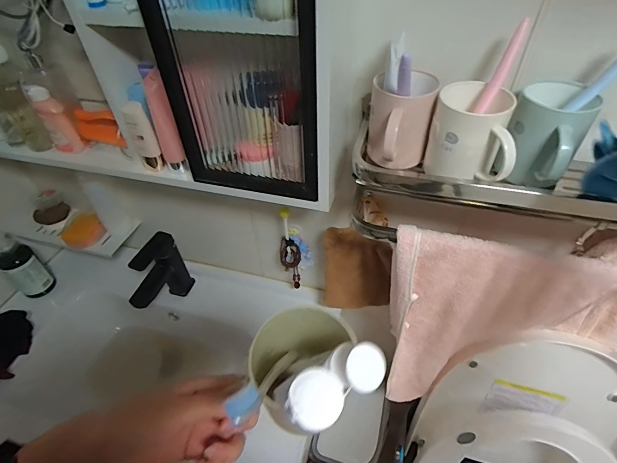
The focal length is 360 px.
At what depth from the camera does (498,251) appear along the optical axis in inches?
17.11

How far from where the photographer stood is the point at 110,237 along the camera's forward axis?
2.688ft

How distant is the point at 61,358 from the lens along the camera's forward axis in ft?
2.529

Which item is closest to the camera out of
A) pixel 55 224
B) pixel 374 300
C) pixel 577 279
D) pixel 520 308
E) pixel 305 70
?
pixel 305 70

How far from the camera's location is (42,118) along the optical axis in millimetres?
593

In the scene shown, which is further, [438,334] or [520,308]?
[438,334]

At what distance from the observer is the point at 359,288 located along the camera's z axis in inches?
28.02

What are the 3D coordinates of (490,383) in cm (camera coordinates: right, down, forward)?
(37.7, 31.5, 73.8)

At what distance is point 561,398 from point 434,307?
0.388 m

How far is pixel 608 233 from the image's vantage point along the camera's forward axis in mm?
509

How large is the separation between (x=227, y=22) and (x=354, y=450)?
2.870ft

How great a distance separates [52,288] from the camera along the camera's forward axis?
85.5cm

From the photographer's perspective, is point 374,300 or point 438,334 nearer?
point 438,334

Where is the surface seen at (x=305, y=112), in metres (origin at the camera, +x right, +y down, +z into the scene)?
(-0.004, -0.143, 0.425)

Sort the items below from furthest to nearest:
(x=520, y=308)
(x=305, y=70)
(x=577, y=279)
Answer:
(x=520, y=308) > (x=577, y=279) > (x=305, y=70)

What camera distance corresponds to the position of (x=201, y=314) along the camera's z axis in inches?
34.19

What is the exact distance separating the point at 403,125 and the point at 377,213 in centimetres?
21.1

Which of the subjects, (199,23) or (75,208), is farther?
(75,208)

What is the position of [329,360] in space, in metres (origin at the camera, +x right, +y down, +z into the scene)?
(0.015, 0.093, 0.256)

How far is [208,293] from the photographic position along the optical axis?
2.868 ft

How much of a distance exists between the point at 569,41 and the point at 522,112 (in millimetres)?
98

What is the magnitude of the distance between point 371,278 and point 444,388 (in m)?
0.338

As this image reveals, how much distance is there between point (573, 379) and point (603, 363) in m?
0.062
